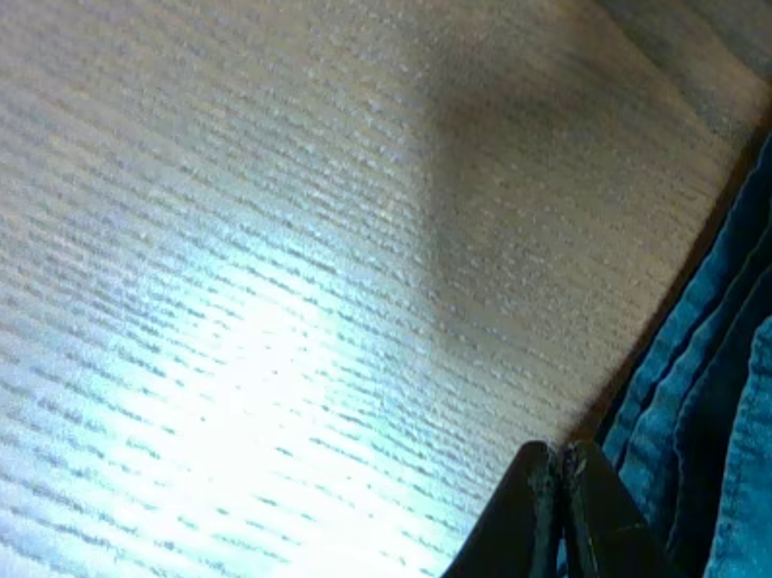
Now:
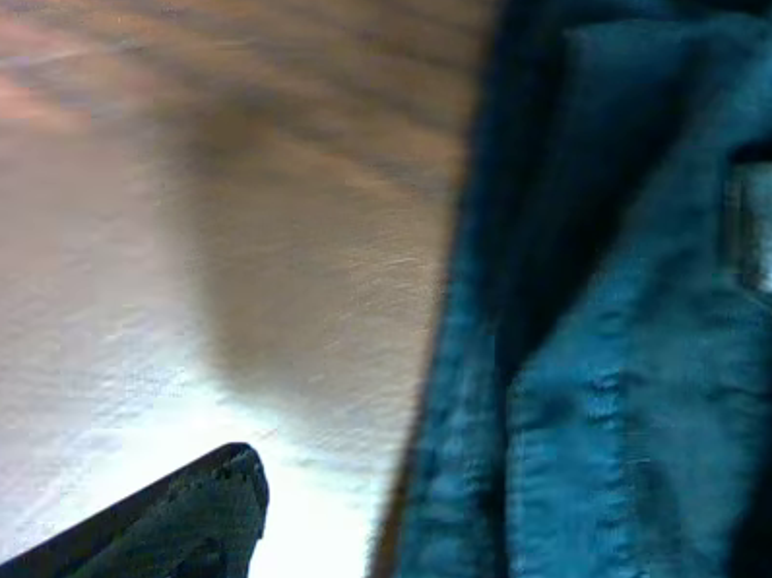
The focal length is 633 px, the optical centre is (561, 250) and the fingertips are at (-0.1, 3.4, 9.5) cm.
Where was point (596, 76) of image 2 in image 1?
out of view
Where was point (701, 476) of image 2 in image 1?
out of view
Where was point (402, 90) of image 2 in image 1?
[733, 16]
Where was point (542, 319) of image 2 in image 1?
out of view
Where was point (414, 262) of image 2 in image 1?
[691, 192]
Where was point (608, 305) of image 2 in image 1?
out of view
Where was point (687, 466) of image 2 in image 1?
out of view
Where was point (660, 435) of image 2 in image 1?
out of view
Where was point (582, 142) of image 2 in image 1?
out of view
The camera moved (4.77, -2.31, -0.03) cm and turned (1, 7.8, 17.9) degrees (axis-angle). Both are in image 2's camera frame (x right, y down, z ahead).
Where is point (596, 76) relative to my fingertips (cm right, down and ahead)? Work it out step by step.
In image 1: out of view, so can't triangulate
Estimated depth: about 16.5 cm
Right of the camera = (x - centre x) * depth / focal length = (596 - 561) * 16.5 / 633 = 0.9 cm
Down from the camera = (y - centre y) * depth / focal length = (76 - 250) * 16.5 / 633 = -4.5 cm
From the fingertips = (right, down, depth) - fingertips = (0.9, -4.5, 16.5) - (-0.1, 3.4, 9.5) = (1.0, -7.9, 7.0) cm
Between the fingers? no
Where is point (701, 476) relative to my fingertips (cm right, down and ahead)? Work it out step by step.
In image 1: out of view, so can't triangulate
Estimated depth: about 18.4 cm
Right of the camera = (x - centre x) * depth / focal length = (701 - 561) * 18.4 / 633 = 4.1 cm
Down from the camera = (y - centre y) * depth / focal length = (476 - 250) * 18.4 / 633 = 6.6 cm
From the fingertips = (right, down, depth) - fingertips = (4.1, 6.6, 18.4) - (-0.1, 3.4, 9.5) = (4.2, 3.2, 8.9) cm
Between the fingers? no
